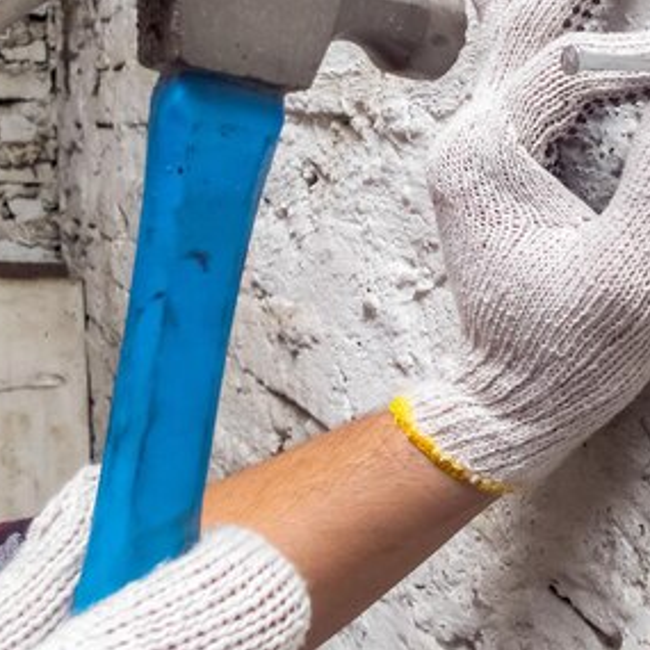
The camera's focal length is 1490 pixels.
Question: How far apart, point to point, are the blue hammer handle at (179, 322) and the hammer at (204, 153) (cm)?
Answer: about 4.5 centimeters

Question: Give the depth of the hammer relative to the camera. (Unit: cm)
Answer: about 38.9 centimeters

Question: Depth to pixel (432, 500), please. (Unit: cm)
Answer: about 41.2 centimeters

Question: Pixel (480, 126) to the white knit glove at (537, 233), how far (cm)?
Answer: about 3.5 centimeters

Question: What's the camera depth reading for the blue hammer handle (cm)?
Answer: about 39.3 centimeters

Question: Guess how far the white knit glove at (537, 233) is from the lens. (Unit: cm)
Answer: about 40.4 centimeters

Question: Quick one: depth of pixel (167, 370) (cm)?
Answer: about 39.3 centimeters

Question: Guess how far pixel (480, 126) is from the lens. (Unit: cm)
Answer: about 41.5 centimeters

